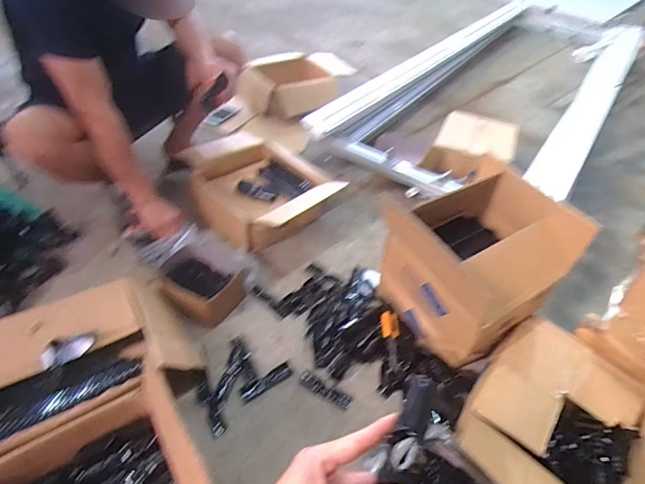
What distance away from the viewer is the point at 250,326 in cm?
100.9

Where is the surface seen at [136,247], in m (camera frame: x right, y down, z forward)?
(-0.540, 0.017, 1.202)

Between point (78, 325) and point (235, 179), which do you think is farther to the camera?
point (235, 179)

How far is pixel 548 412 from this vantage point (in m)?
0.73

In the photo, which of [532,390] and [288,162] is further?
[288,162]

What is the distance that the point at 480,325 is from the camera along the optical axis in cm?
71.9

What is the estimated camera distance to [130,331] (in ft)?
2.91

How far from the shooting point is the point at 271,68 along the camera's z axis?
73.53 inches

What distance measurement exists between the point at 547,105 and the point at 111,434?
231.2cm

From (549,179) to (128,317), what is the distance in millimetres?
1186

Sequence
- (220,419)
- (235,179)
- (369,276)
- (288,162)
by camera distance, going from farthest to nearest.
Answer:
(288,162) > (235,179) > (369,276) > (220,419)

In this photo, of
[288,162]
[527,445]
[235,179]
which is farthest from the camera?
[288,162]

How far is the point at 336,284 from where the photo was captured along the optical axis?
1.12 m

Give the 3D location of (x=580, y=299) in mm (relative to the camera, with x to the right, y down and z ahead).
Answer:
(749, 167, 1091)

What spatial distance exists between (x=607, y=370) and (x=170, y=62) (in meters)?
1.52

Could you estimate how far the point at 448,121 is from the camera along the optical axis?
1.54 m

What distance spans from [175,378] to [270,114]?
1.17 meters

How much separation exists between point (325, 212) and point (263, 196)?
0.23m

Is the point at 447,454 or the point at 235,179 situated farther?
the point at 235,179

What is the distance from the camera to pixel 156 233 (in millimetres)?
1165

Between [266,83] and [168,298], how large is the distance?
49.37 inches

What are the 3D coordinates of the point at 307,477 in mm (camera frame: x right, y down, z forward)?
(-11, 192, 324)

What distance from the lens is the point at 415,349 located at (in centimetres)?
93.7
